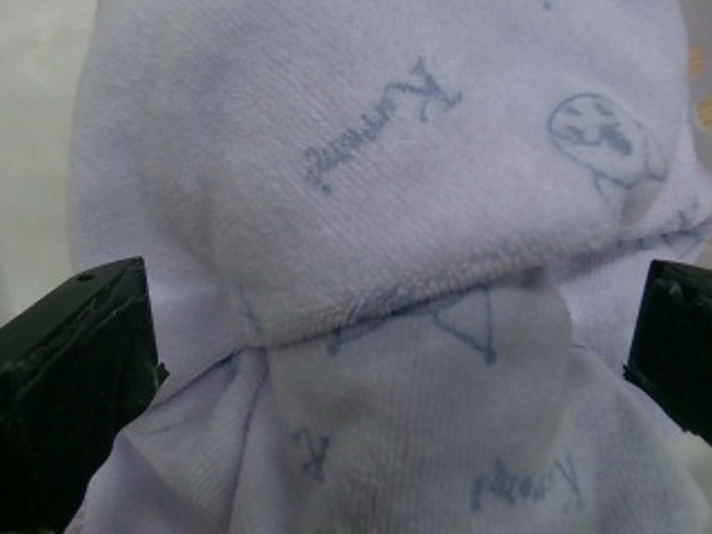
The cloth located at <394, 277> appears at a camera distance of 68mm.
Relative to the camera, the spot at pixel <699, 341> sits at a depth of 76mm.
Weighing the spot at pixel <290, 297> against the spot at pixel <143, 497> for camera distance, the nearer is the spot at pixel <290, 297>.
In this image, the spot at pixel <58, 70> is behind the spot at pixel <495, 174> by roughly 67mm.
The spot at pixel <686, 381> is at a depth of 79mm.
The distance from the camera to the spot at pixel <3, 468> is 55mm.
In the real scene, the spot at pixel <58, 70> and the cloth located at <394, 277> are separated by 142mm, point to point.
